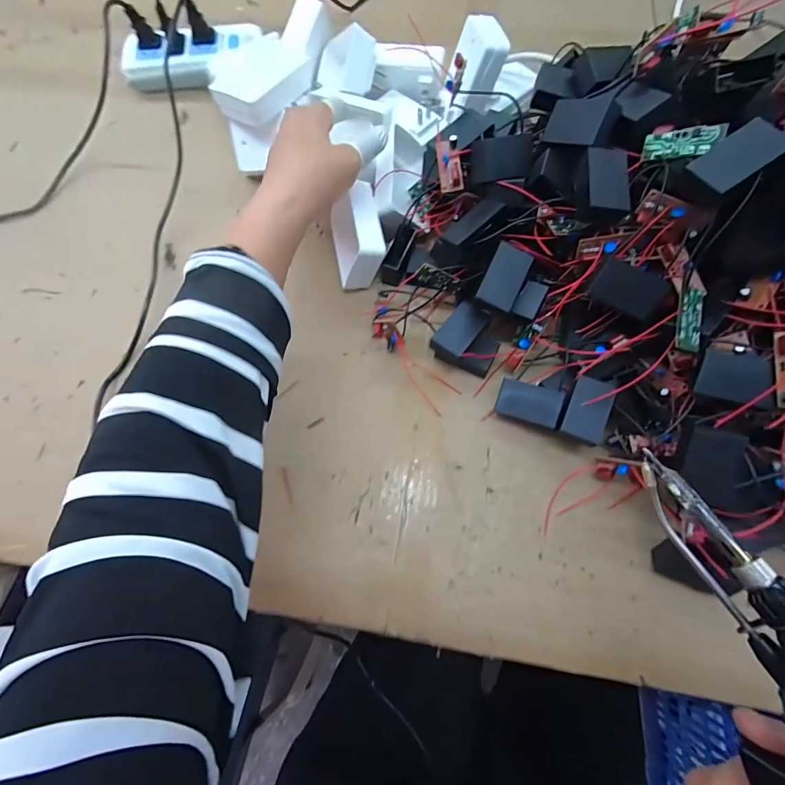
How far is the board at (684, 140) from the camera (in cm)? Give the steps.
Edges: (642, 147), (725, 136)
Real span ~ 5.5 cm
Apparent span = sqrt((725 - 642)**2 + (147 - 136)**2) = 84 px
Focal length ~ 390 px
Depth = focal length * real span / apparent span = 390 * 5.5 / 84 = 25.5 cm
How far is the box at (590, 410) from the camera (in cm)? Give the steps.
Edges: (599, 380), (579, 440)
Real span ~ 4.7 cm
Apparent span = sqrt((599 - 579)**2 + (440 - 380)**2) = 63 px
Depth = focal length * real span / apparent span = 390 * 4.7 / 63 = 29.1 cm
